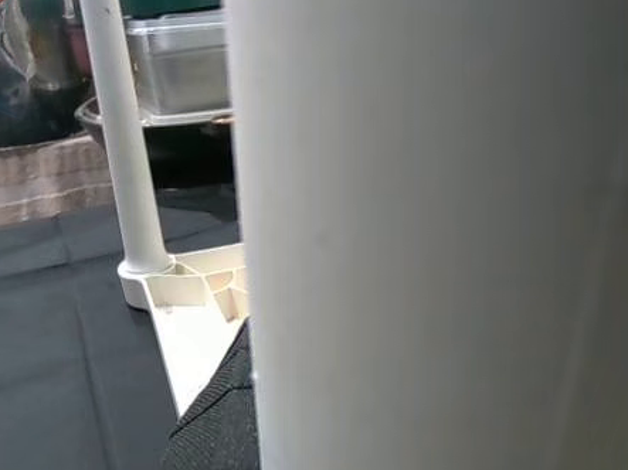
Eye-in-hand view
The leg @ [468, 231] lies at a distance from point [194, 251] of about 578 mm.
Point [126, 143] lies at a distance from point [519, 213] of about 469 mm.
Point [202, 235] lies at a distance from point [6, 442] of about 307 mm.
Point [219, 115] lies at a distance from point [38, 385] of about 470 mm.
